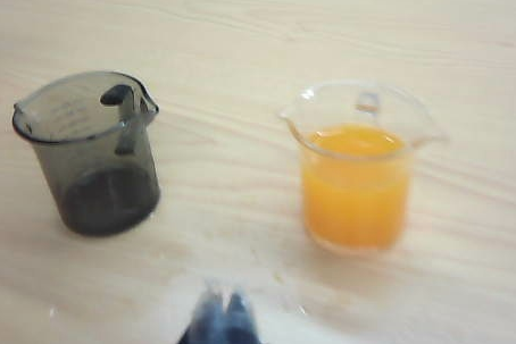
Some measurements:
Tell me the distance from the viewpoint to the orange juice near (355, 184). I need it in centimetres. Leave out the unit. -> 22.0
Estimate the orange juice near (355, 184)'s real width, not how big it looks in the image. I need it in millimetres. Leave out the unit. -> 47
